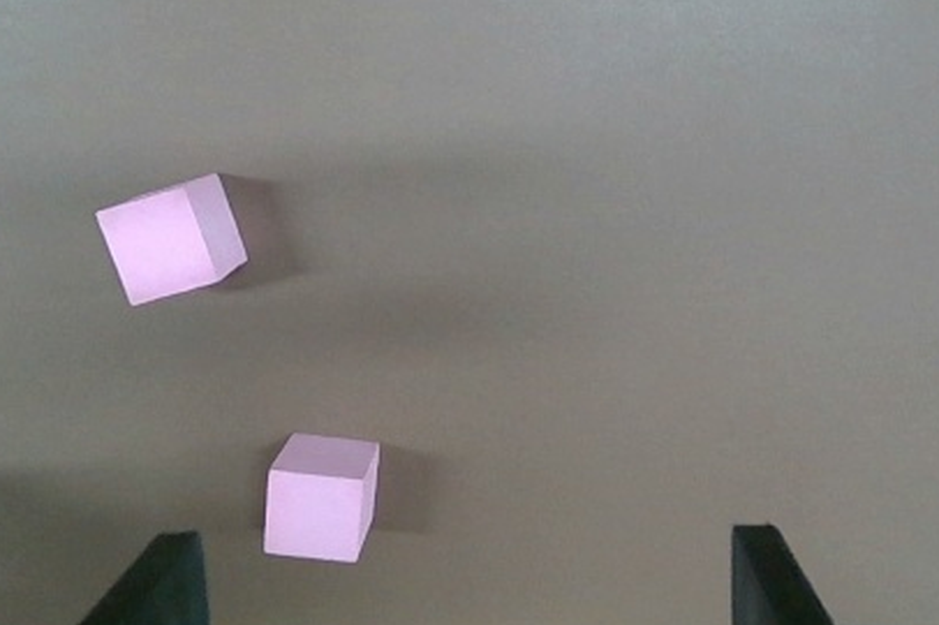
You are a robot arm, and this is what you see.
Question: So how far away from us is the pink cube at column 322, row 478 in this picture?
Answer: About 579 mm

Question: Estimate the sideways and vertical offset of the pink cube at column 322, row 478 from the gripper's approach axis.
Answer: 120 mm left / 158 mm down

